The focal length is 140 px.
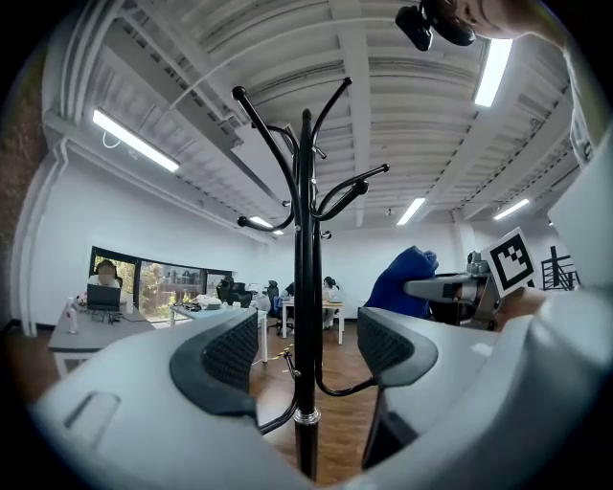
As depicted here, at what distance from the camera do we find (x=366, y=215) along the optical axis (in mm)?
3955

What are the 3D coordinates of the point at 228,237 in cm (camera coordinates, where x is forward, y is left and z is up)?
(379.1, 227.3, 9.0)

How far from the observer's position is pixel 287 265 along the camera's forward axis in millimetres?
4238

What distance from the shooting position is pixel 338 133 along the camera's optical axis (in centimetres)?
155.6

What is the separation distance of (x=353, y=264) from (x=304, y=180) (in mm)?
3731

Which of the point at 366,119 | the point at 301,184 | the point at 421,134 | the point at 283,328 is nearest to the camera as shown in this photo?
the point at 301,184

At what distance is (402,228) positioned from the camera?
3.586 metres

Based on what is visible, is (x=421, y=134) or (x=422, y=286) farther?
(x=421, y=134)

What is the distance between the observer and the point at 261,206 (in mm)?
3474

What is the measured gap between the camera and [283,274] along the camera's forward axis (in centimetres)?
419.3

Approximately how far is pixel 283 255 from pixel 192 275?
2.531m

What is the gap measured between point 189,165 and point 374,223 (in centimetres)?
441.1

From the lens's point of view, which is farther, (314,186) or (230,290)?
(230,290)

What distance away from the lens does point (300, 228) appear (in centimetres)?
24.3

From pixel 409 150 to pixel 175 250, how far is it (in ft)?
14.887

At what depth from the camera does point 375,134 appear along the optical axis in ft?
4.926

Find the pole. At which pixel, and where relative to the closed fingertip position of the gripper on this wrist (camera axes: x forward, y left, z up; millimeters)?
(305, 286), offset (114, 14, -19)

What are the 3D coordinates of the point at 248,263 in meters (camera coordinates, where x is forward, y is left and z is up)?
(4.502, 1.969, -0.744)
